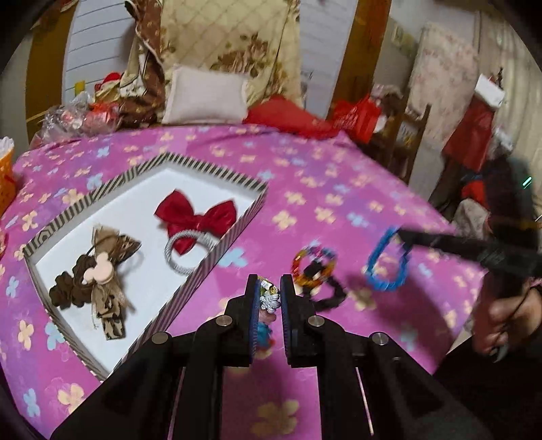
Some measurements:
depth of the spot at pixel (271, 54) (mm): 825
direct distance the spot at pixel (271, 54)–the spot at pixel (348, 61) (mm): 650
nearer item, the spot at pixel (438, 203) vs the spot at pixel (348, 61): spot at pixel (348, 61)
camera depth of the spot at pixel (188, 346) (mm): 67
